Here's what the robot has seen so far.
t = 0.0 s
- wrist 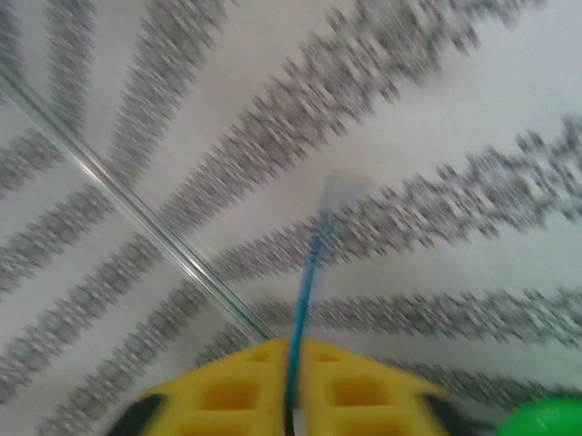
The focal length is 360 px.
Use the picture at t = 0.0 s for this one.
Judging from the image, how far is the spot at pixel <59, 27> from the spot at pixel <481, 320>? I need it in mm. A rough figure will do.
Around 614 mm.
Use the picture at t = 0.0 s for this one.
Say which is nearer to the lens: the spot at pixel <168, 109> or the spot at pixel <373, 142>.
The spot at pixel <373, 142> is closer to the camera.
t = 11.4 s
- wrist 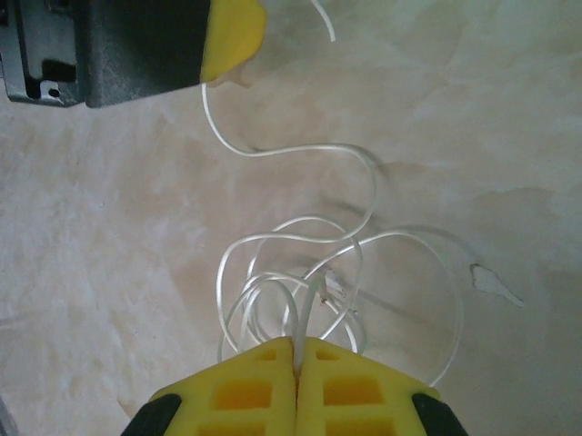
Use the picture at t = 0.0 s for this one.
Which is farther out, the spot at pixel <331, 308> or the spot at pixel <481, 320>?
the spot at pixel <331, 308>
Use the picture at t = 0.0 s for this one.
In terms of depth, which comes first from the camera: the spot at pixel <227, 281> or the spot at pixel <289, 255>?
The spot at pixel <289, 255> is closer to the camera.
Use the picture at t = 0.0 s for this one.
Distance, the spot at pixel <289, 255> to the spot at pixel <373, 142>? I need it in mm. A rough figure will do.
Looks like 260 mm.
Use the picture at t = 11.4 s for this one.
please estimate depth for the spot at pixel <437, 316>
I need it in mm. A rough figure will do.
Its depth is about 111 mm.
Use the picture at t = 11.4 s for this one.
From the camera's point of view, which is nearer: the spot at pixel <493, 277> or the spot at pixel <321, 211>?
The spot at pixel <493, 277> is in front.
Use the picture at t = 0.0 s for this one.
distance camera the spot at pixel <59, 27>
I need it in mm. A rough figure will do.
459 mm, roughly.
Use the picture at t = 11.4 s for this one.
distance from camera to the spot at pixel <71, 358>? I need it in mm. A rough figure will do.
Close to 228 mm.
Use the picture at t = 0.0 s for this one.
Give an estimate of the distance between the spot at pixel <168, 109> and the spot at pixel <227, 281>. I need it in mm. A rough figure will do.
They're about 412 mm apart.
